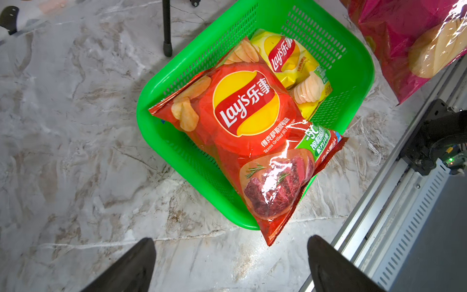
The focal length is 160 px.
the green basket at (297, 18) left/right of gripper - right
fingertips to the yellow bag at (299, 71) - 0.121 meters to the right, 0.073 meters up, 0.255 meters forward
gripper advance to level with the green basket at (297, 18) - 0.334 meters
wrist image vertical delta from the tool axis to the green basket at (297, 18) - 0.159 meters up
